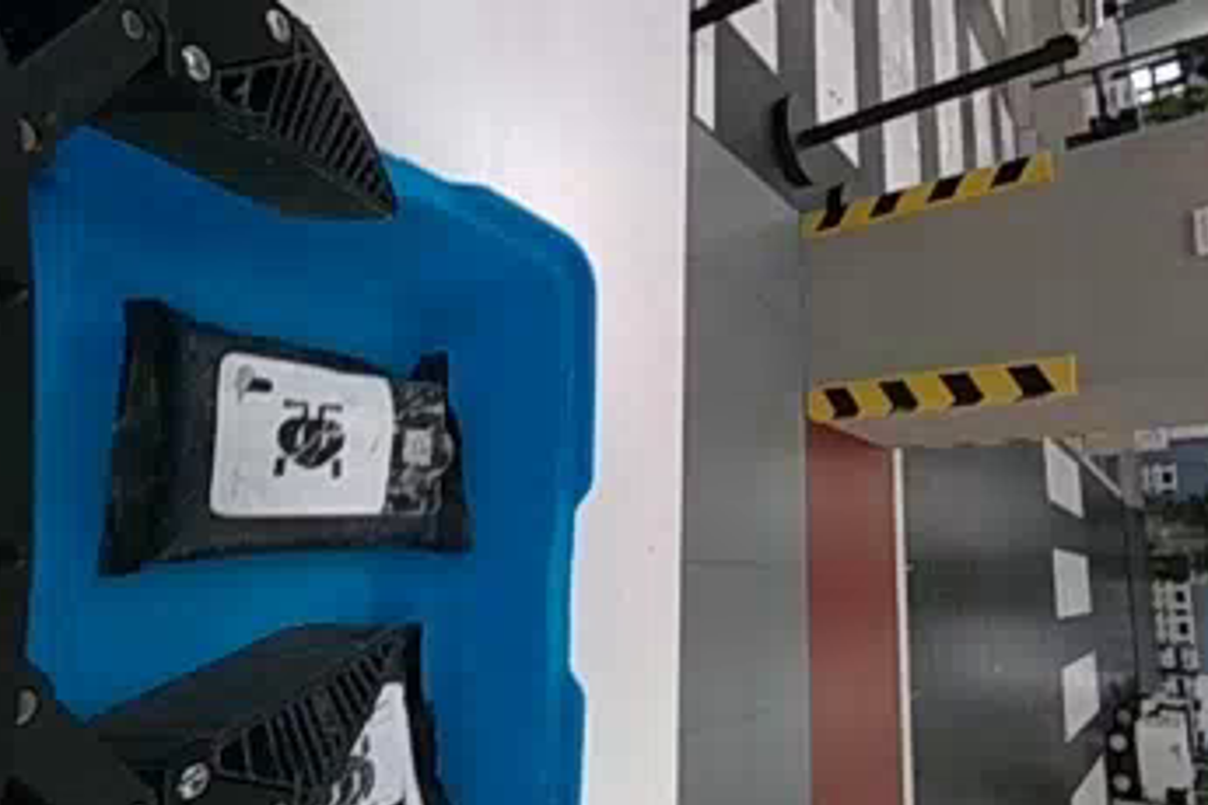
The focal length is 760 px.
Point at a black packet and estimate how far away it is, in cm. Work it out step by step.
Position in the image: (285, 449)
Opposite edges: (117, 437), (460, 437)
Span in the image = 460 − 117 = 343 px
Real span ≈ 12.5 cm
Depth = focal length × real span ÷ span in the image = 760 × 12.5 ÷ 343 = 27.7 cm
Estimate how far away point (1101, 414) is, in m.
2.348
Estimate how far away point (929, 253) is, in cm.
232.5
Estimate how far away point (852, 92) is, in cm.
319.3
